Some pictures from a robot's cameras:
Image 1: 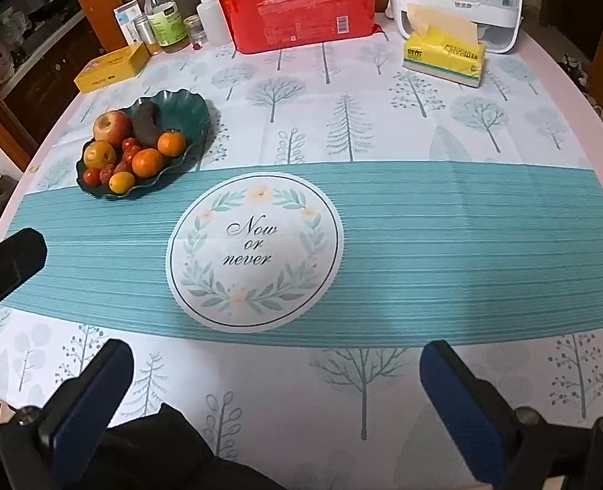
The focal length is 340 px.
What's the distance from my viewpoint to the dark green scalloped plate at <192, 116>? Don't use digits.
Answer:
four hundred ninety-seven millimetres
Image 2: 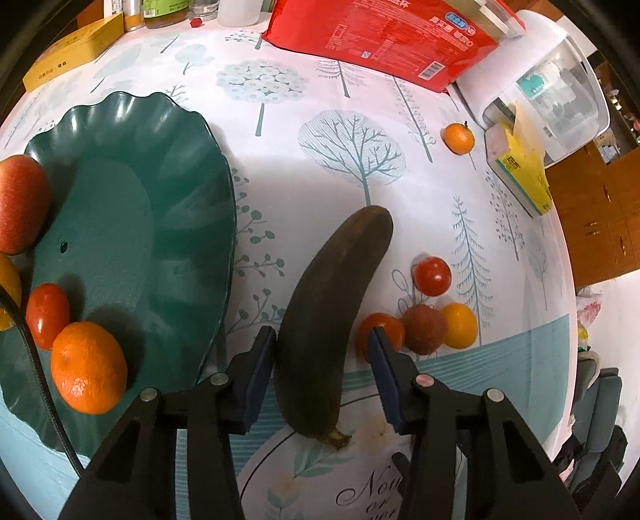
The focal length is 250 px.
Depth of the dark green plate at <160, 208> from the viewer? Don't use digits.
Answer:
one hundred eighteen millimetres
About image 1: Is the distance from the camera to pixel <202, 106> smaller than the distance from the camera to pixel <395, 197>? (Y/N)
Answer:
N
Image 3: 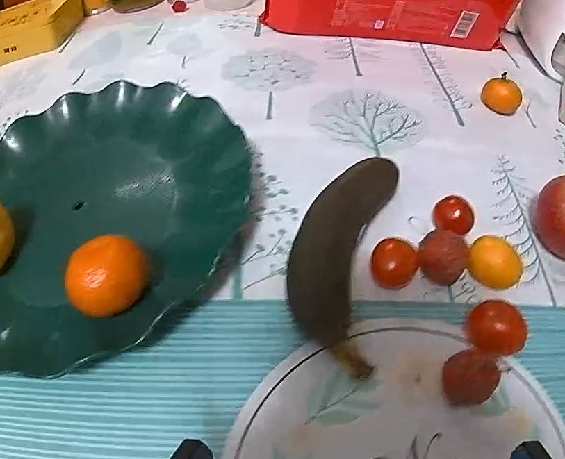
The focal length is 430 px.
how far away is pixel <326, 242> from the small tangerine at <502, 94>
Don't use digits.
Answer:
two hundred sixty-five millimetres
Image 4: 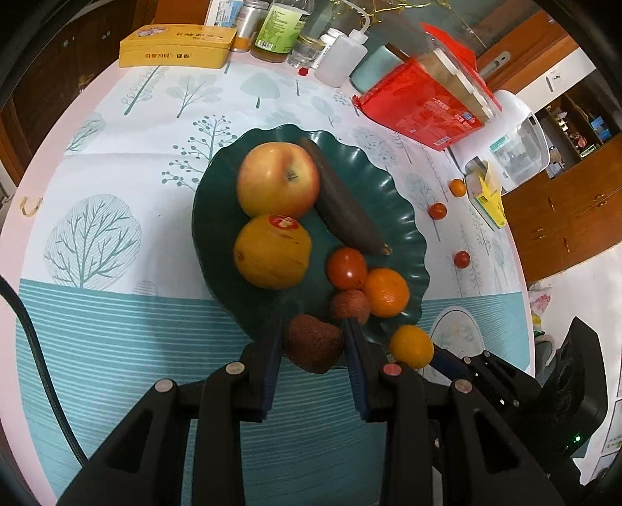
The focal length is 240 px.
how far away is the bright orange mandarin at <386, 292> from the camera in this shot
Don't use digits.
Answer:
one hundred ninety-one millimetres
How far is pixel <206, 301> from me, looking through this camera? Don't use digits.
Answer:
one hundred sixty-two millimetres
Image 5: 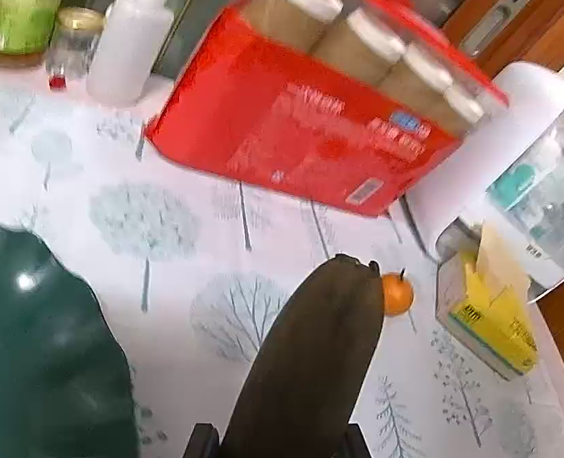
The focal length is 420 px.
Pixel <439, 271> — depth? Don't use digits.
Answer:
four hundred ninety-five millimetres
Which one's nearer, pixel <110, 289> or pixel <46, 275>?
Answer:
pixel <46, 275>
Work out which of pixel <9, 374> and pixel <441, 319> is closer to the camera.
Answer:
pixel <9, 374>
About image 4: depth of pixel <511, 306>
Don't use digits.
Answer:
four hundred thirty-three millimetres
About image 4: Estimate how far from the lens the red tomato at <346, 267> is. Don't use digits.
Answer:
one hundred eighty-nine millimetres
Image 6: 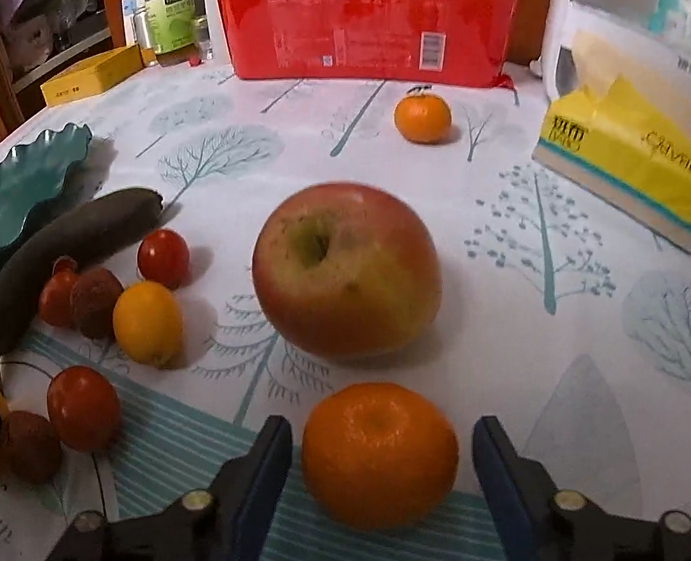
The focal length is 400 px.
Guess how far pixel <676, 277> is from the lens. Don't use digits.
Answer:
one hundred seventy-three millimetres
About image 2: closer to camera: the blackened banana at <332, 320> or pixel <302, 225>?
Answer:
the blackened banana at <332, 320>
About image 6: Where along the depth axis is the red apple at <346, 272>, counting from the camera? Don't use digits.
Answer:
one hundred fifteen millimetres
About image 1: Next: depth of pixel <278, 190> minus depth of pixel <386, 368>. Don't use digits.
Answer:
one hundred twenty millimetres
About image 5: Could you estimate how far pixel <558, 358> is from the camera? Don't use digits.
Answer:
five hundred eighty-seven millimetres
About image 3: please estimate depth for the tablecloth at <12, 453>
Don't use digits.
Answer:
one hundred seventy-nine millimetres
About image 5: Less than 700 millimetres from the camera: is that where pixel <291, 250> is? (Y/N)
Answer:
Y
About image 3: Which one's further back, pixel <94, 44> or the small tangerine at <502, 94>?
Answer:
pixel <94, 44>
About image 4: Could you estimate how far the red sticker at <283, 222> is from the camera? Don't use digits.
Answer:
one hundred forty-nine millimetres
